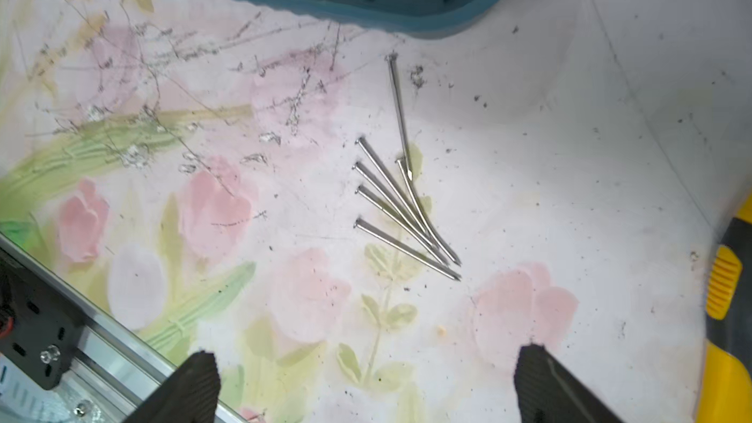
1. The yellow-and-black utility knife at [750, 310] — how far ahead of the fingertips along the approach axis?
6.6 cm
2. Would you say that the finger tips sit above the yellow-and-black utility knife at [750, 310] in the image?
no
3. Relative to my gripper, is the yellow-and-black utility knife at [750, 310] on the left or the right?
right
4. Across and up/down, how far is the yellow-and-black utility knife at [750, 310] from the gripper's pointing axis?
18.8 cm to the right, then 5.1 cm down
